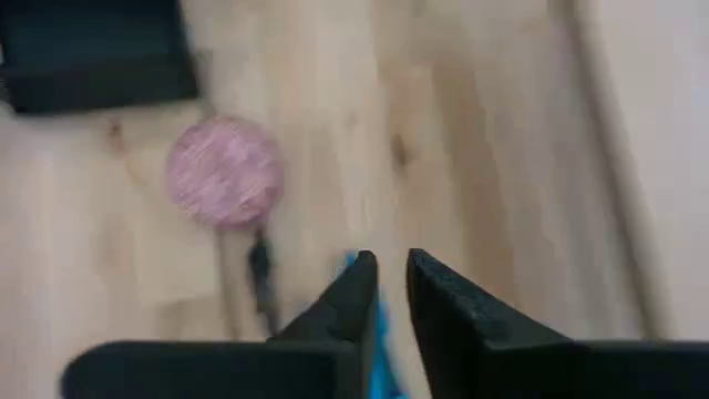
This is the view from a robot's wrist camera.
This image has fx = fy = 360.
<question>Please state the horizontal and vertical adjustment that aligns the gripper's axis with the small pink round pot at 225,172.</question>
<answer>0.084 meters to the left, then 0.000 meters up.</answer>
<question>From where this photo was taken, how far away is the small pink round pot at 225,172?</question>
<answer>0.201 meters.</answer>
